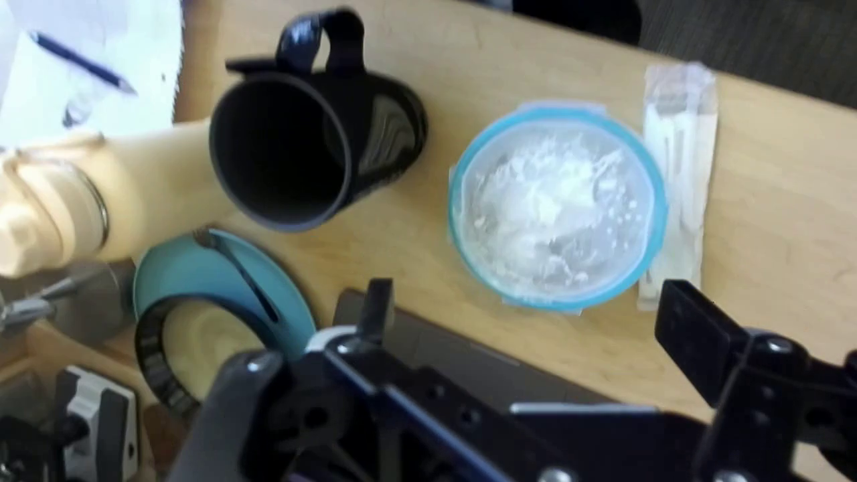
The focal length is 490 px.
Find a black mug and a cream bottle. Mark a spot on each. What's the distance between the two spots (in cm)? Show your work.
Black mug: pixel (281, 151), depth ~ 37.9 cm
Cream bottle: pixel (154, 187), depth ~ 35.3 cm
Difference across the image ~ 8.8 cm
Depth difference = 37.9 - 35.3 = 2.6 cm
Distance = sqrt(difference across the image**2 + depth difference**2) = sqrt(8.8**2 + 2.6**2) = 9.2 cm
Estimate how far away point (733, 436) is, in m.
0.08
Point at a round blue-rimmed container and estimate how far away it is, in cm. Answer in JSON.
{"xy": [556, 207], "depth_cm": 39.7}
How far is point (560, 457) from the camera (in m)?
0.07
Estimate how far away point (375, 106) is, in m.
0.35
